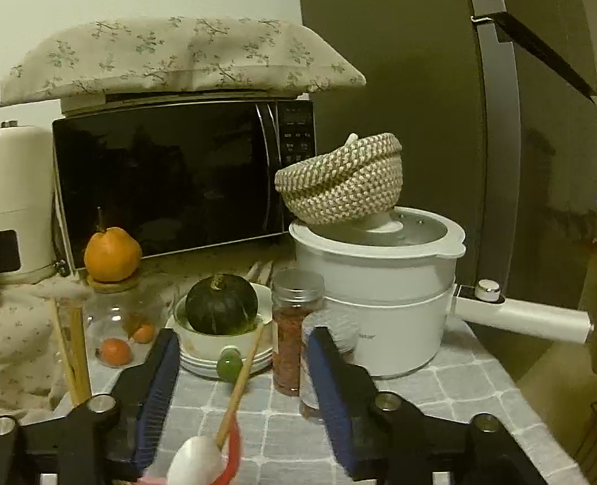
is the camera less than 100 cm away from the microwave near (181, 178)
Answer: Yes
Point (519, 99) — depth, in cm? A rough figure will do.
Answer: 43 cm
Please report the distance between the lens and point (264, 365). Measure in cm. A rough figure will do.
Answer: 42 cm
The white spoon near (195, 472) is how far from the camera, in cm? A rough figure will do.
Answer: 15 cm
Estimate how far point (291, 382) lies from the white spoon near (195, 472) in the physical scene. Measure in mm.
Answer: 243 mm
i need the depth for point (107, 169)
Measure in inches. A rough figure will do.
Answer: 18 in
